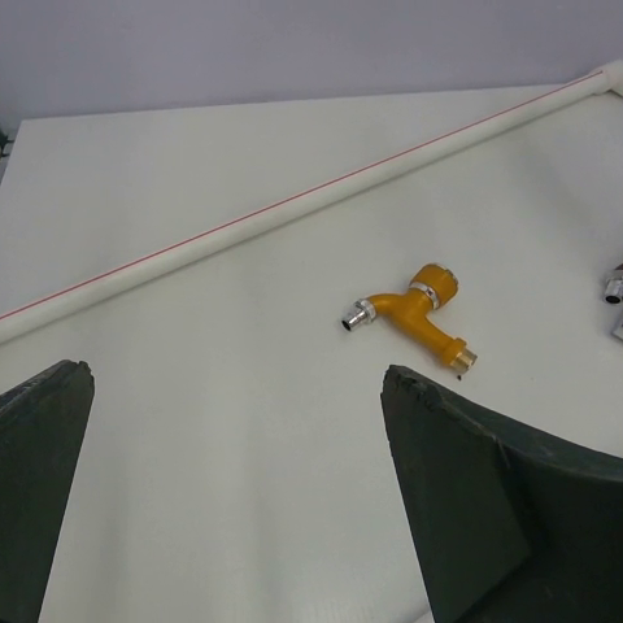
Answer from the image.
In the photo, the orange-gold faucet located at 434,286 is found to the right of the gripper.
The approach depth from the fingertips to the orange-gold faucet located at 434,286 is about 228 millimeters.
